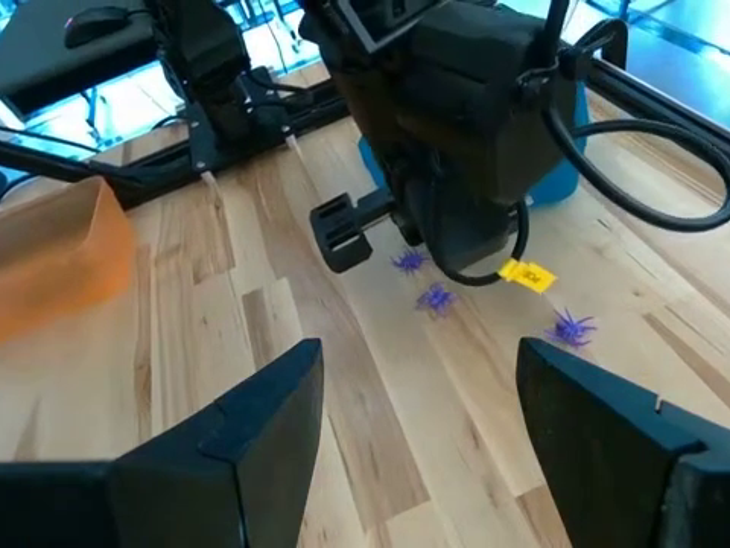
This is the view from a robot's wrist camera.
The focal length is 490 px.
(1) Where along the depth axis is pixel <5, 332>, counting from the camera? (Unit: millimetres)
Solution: 491 mm from the camera.
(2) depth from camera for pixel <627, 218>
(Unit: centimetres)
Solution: 38.5 cm, roughly.
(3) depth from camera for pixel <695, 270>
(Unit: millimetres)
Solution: 338 mm, roughly.
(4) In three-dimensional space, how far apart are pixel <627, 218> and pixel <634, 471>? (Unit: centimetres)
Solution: 37.1 cm
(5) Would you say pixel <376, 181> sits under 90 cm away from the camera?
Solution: yes
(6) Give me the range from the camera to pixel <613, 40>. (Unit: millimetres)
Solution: Estimated at 522 mm.
